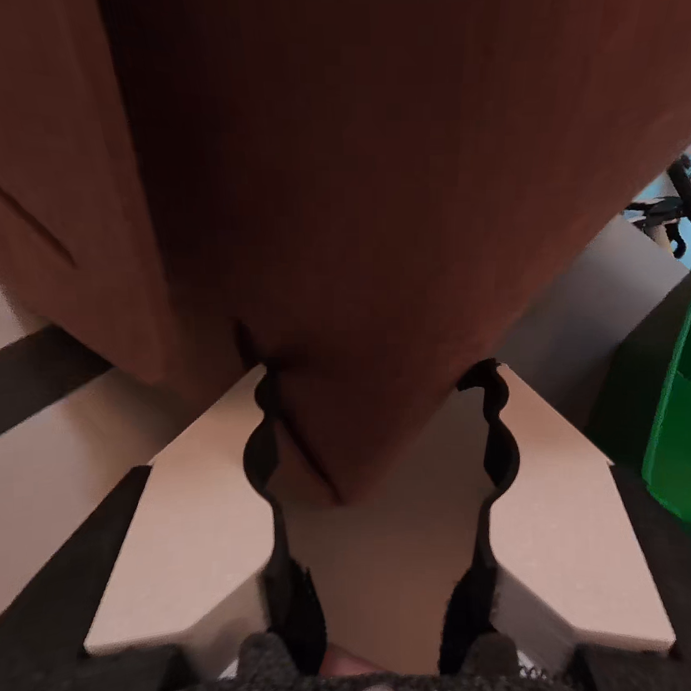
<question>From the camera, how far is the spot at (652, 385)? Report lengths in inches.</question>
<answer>9.2 inches</answer>
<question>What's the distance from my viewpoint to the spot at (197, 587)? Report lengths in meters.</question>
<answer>0.065 meters</answer>
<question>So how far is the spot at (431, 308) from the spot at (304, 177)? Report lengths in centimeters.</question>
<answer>3.7 centimeters</answer>
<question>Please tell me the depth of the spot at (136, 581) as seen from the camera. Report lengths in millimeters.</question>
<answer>67 millimeters</answer>
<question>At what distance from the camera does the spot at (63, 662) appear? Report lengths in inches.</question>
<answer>2.2 inches</answer>
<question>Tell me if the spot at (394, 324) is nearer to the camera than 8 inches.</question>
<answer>yep</answer>
